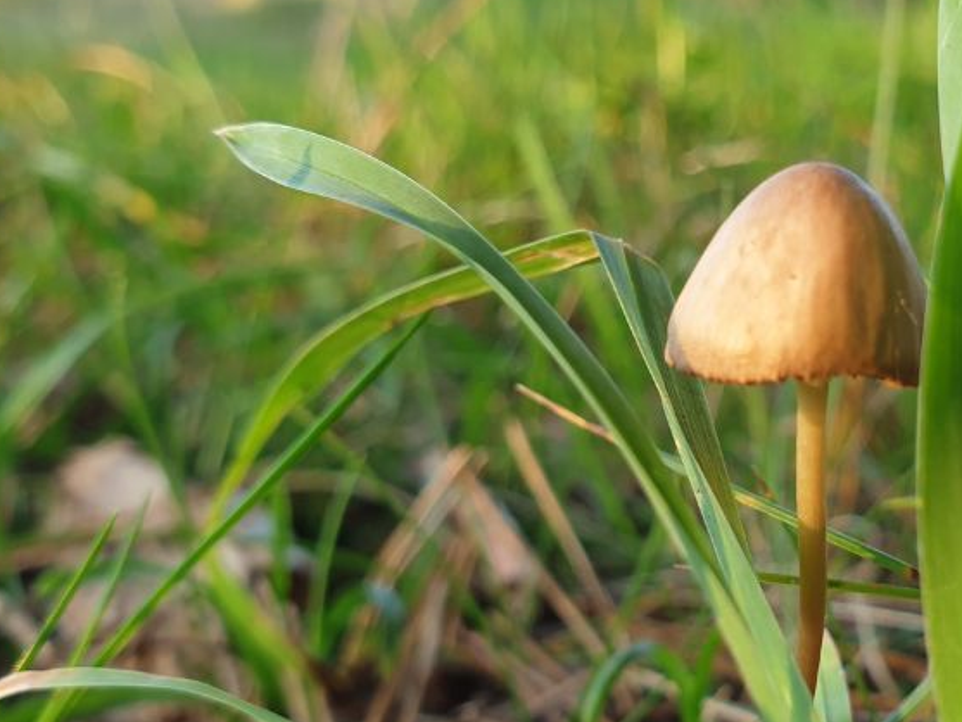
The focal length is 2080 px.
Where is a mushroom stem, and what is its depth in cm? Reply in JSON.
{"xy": [803, 624], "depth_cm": 18.0}
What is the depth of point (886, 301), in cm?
17.6
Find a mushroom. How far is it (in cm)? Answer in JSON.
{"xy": [798, 329], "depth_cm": 17.5}
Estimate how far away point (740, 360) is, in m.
0.176
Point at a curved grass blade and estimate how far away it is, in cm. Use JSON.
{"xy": [372, 329], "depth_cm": 19.1}
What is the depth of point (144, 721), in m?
0.286
